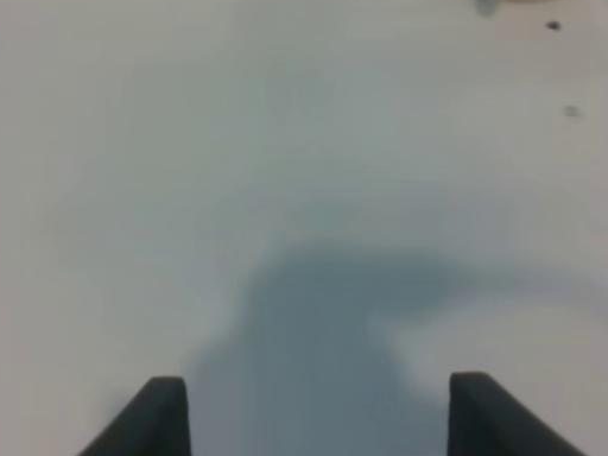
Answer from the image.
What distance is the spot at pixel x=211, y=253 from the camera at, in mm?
408

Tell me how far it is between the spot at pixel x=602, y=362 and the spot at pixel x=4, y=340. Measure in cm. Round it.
32

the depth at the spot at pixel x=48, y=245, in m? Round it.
0.42

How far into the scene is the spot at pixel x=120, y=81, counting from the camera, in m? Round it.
0.46

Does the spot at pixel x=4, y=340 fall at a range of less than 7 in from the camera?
no

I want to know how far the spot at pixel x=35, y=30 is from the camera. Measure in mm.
479

